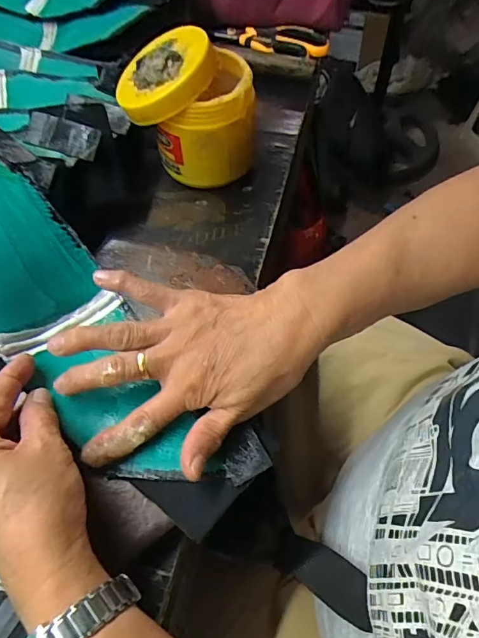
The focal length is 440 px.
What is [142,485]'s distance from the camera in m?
0.277

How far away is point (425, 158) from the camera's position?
1.608m

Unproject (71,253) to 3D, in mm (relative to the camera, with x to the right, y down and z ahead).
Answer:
(-124, -46, 347)

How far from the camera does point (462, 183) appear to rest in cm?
31.5

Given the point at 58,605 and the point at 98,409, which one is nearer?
the point at 58,605

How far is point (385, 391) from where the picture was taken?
433mm

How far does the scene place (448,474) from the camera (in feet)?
0.709

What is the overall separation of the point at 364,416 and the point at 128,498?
0.834 ft

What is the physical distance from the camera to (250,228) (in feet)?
1.436

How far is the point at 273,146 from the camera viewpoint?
0.506 metres

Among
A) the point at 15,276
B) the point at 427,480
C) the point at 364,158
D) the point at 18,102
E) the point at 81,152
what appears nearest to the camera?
the point at 427,480

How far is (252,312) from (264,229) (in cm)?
17.0

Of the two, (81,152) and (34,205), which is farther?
(81,152)

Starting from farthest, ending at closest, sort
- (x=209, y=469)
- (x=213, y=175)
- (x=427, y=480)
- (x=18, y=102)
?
(x=18, y=102)
(x=213, y=175)
(x=209, y=469)
(x=427, y=480)

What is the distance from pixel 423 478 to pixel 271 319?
0.129 m

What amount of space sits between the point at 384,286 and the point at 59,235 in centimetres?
23.5

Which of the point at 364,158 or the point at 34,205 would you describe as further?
the point at 364,158

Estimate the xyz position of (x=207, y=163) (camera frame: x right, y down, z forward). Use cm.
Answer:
(-2.9, -14.1, 43.9)

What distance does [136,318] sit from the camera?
348 mm

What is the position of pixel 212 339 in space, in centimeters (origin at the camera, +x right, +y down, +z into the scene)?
(-1.6, 1.4, 28.1)

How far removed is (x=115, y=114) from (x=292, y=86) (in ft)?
0.739

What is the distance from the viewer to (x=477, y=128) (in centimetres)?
162.4

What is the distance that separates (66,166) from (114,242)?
2.86 inches
